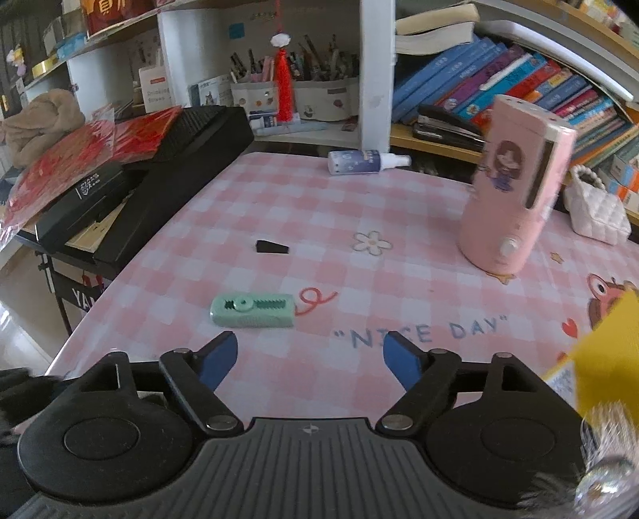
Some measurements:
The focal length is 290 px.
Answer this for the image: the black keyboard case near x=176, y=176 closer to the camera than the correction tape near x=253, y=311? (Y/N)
N
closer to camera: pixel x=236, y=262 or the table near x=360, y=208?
pixel x=236, y=262
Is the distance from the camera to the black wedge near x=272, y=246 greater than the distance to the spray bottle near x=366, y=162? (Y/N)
N
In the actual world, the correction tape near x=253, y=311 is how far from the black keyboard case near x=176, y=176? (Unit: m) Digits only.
0.236
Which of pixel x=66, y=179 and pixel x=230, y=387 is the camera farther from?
pixel x=66, y=179
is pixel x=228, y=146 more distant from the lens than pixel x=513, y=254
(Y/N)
Y
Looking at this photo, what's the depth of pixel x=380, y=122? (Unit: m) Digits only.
0.381
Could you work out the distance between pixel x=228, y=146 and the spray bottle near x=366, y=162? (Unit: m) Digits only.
0.218
